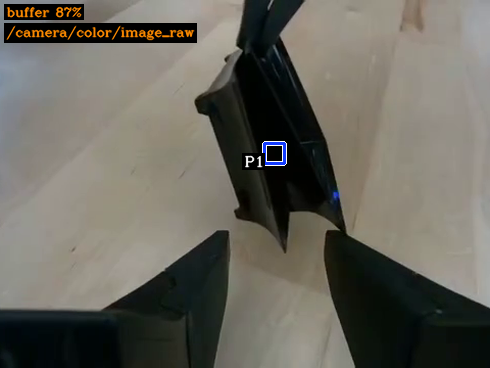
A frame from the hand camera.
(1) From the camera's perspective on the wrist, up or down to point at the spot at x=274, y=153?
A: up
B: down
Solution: A
